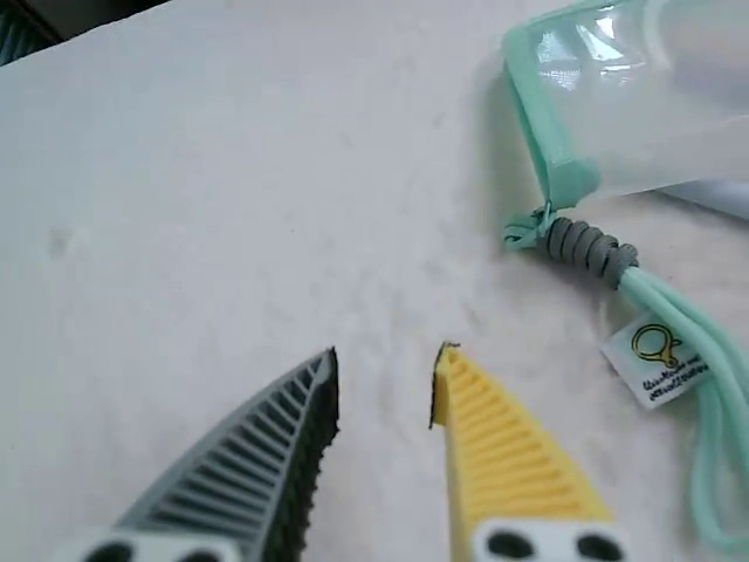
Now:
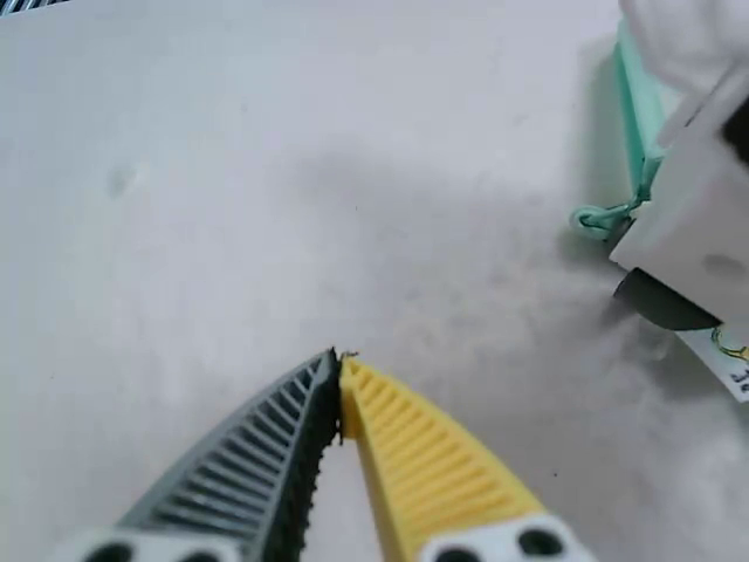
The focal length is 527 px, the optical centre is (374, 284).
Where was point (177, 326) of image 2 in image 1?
[136, 378]
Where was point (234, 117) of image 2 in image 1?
[171, 163]
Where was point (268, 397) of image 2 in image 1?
on the gripper
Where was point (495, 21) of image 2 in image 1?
[410, 33]
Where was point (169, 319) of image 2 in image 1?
[127, 373]
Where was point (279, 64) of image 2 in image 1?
[209, 105]
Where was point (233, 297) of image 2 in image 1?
[188, 341]
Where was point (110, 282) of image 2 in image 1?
[66, 346]
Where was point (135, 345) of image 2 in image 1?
[97, 405]
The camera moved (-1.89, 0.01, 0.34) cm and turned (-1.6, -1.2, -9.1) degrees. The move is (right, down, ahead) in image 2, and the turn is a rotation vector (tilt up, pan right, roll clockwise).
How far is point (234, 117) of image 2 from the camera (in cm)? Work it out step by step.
Match in image 1: (171, 163)
Lens distortion: small
Without the rotation = (171, 163) rotated by (1.6, 1.2, 9.1) degrees = (205, 119)
Parallax in x = 205 - 234 = -29 px
Pixels from centre = 205 - 374 = -169 px
Depth = (focal length × move right - pixels from centre × move ahead) / parallax = (527 × (-1.89) - (-169) × 0.34) / (-29) = (-996.03 - (-57.46)) / (-29) = -938.57 / (-29) = 32.4 cm
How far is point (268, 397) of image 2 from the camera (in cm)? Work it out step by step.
Match in image 1: it moves with the camera, so can't triangulate
Estimated depth ≈ 11.6 cm
